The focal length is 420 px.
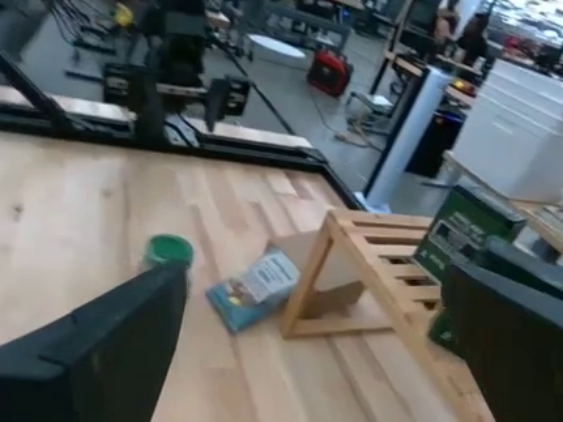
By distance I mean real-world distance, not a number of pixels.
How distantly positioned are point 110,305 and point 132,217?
0.564 metres

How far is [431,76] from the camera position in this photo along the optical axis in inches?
83.03

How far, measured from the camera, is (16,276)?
46.1cm

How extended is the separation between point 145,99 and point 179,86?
0.046m

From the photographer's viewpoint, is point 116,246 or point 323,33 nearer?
point 116,246

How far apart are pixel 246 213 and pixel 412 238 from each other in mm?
342

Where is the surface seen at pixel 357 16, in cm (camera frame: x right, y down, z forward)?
(79.1, -203.6, 440.9)

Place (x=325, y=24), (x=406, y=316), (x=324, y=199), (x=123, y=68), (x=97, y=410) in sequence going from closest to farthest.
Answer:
1. (x=97, y=410)
2. (x=406, y=316)
3. (x=123, y=68)
4. (x=324, y=199)
5. (x=325, y=24)

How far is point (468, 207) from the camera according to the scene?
0.344 metres

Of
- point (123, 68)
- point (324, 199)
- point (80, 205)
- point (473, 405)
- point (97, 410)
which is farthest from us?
point (324, 199)

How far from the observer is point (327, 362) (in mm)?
490

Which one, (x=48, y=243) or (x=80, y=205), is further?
(x=80, y=205)

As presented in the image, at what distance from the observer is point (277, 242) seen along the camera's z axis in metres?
0.564

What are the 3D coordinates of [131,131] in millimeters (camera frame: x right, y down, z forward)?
(-279, -148, 785)

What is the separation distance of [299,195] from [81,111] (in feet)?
1.442

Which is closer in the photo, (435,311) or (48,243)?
(435,311)

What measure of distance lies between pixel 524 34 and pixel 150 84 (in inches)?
168.56

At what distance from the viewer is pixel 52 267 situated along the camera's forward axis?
0.488 meters

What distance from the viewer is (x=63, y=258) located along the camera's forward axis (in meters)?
0.505

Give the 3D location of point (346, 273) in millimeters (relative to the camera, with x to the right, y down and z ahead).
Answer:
(85, 81, 553)

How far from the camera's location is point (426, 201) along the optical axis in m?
2.654

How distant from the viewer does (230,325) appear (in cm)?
48.2

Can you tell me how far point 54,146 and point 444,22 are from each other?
150.55 inches
